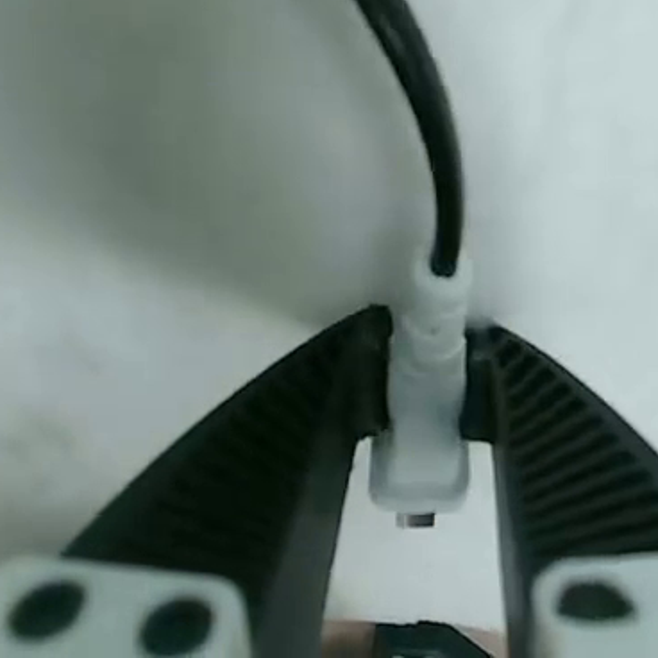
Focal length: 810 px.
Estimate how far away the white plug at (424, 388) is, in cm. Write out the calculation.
Physical size ≈ 1.2 cm
Edge pixels: (386, 388), (465, 389)
Size in pixels = √((465 − 386)² + (389 − 388)²) = 79 px
Distance = focal length × physical size ÷ size in pixels = 810 × 1.2 ÷ 79 = 12.3 cm
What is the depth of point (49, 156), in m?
0.113
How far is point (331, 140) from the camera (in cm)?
10.8
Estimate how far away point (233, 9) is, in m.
0.097
